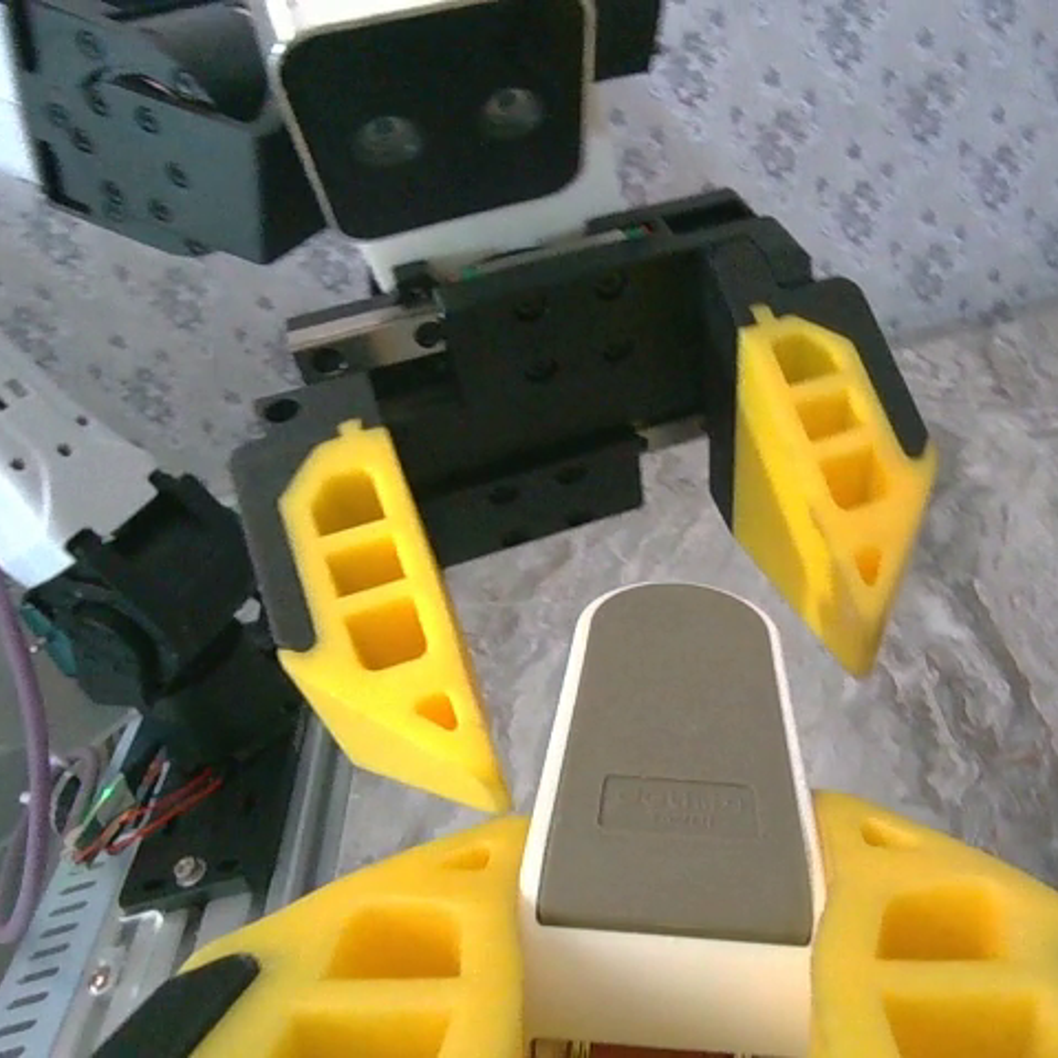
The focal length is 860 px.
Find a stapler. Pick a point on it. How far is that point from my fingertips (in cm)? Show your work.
Where the fingertips would meet: pixel (660, 856), depth ≈ 9.3 cm
Stapler: pixel (671, 748), depth ≈ 8.9 cm
Ahead = object depth − fingertip depth = 8.9 − 9.3 = -0.4 cm
Right of the fingertips ≈ 0.1 cm
Down from the fingertips ≈ -1.3 cm
Straight-line distance = √(ahead² + right² + down²) = √((-0.4)² + 0.1² + (-1.3)²) = 1.4 cm
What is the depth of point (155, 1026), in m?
0.06
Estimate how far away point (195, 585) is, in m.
0.39
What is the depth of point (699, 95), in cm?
61.8
